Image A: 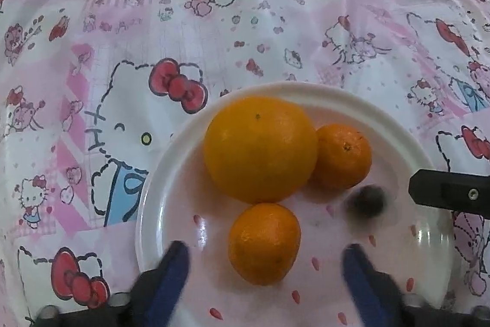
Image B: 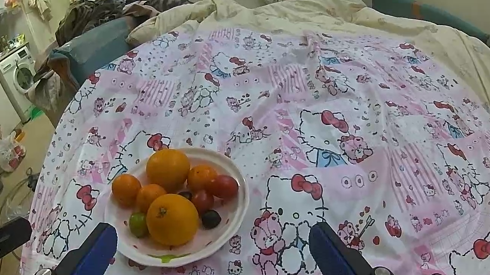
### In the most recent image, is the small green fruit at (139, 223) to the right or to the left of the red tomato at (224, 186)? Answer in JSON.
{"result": "left"}

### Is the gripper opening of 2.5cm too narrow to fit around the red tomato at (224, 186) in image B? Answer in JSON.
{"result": true}

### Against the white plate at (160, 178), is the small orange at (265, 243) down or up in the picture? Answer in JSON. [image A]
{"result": "down"}

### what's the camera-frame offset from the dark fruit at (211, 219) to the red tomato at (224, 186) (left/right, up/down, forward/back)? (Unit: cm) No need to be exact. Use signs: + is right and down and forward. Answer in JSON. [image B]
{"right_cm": 2, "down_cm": -4, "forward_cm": 1}

